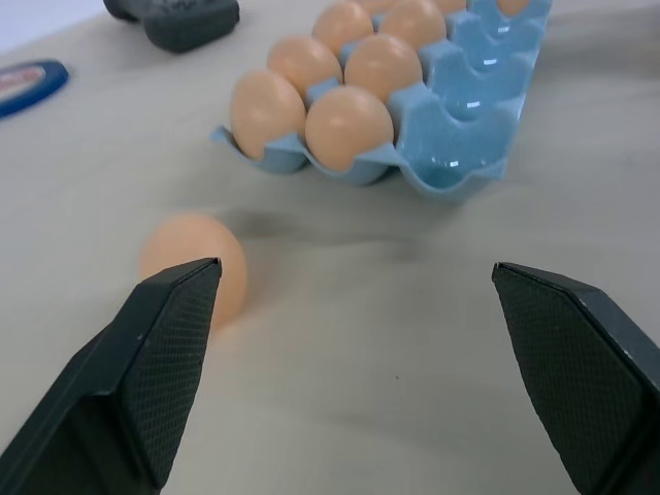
**Question:** depth check: the spot at pixel (213, 281) beyond the spot at pixel (411, 100)?
**Answer:** Nope

**Question:** depth check: the spot at pixel (485, 59) beyond the spot at pixel (65, 72)?
**Answer:** Nope

**Question:** depth check: the spot at pixel (73, 72) beyond the spot at pixel (345, 99)?
**Answer:** Yep

**Question:** Give me the range from the camera to the spot at pixel (427, 155). Answer in metres.
**Answer:** Approx. 0.189 m

**Question:** Next, the distance between the spot at pixel (427, 155) and the spot at pixel (213, 281). Answer in metres.
**Answer:** Approx. 0.127 m

**Question:** If you stretched a string from the spot at pixel (485, 59) straight to the spot at pixel (73, 72), how long would it be in metres?
**Answer:** Approx. 0.415 m

